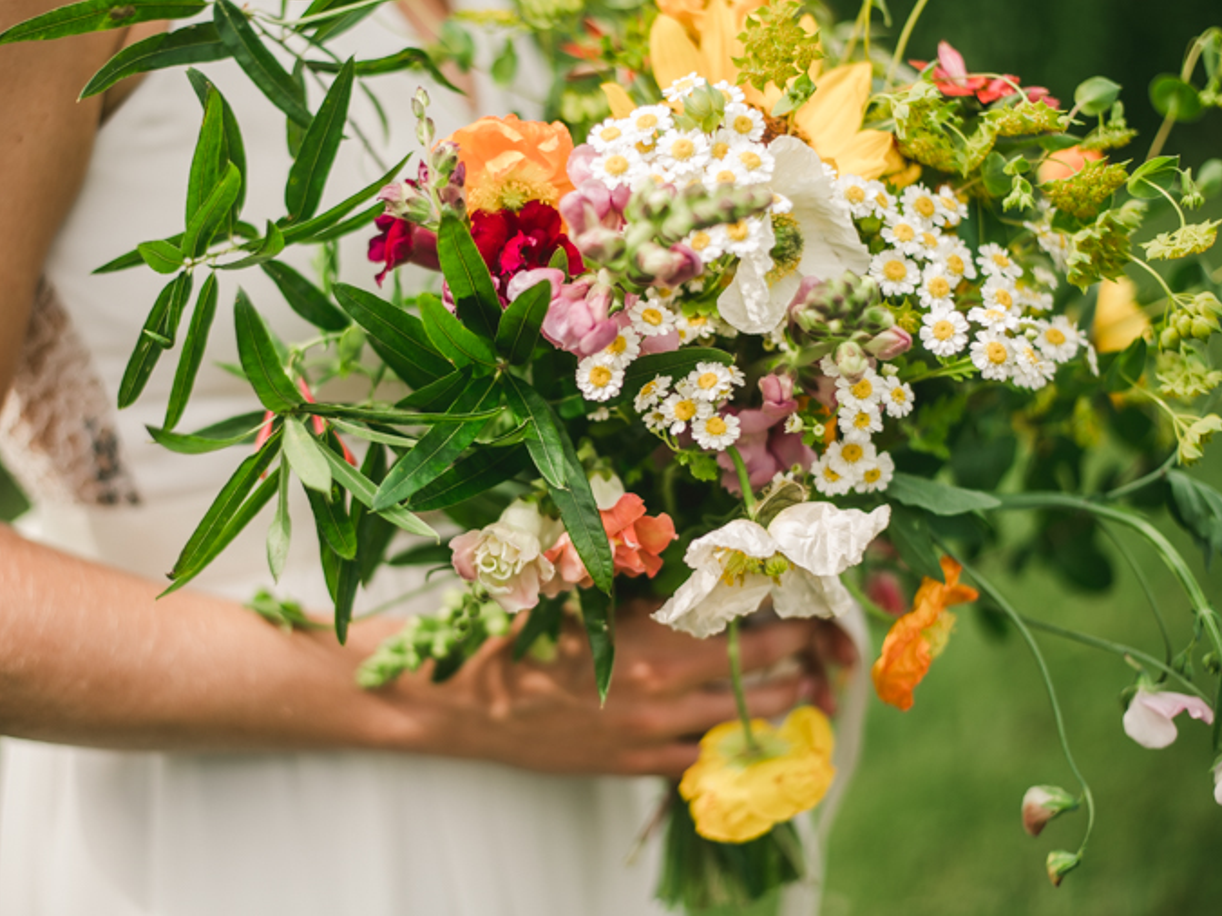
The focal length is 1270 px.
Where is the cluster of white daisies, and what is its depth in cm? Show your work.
Pixel: (945, 268)
Edge pixels: (842, 176), (1056, 370)
Size in pixels = √((1056 − 842)² + (370 − 176)²) = 289 px
True size ≈ 9.4 cm
Distance = focal length × true size / size in pixels = 1270 × 9.4 / 289 = 41.3 cm
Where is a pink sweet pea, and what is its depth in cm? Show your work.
Pixel: (1161, 715)
Edge pixels: (1125, 725), (1212, 708)
Size in pixels = √((1212 − 1125)² + (725 − 708)²) = 89 px
True size ≈ 3.1 cm
Distance = focal length × true size / size in pixels = 1270 × 3.1 / 89 = 44.2 cm
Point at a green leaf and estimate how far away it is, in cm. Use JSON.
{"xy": [104, 15], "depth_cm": 41.0}
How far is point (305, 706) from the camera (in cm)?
55.7
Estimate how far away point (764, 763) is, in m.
0.520
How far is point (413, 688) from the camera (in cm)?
57.2
